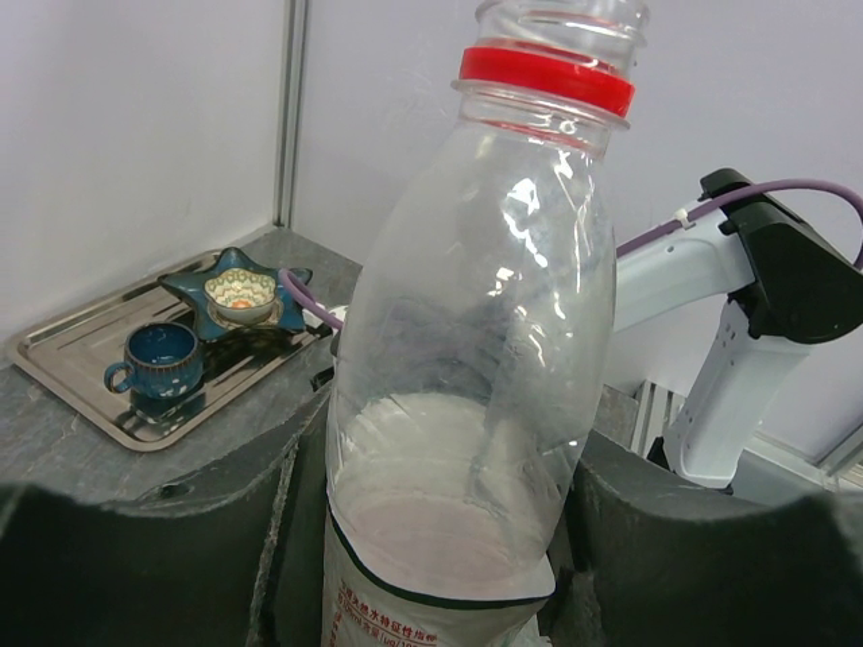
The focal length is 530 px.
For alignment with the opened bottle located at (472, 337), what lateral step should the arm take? The left/right displacement of the opened bottle located at (472, 337) relative to the tool tip is 0.7 cm right.
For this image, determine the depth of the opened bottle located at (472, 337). In camera coordinates, the opened bottle located at (472, 337) has a depth of 8.6 cm.
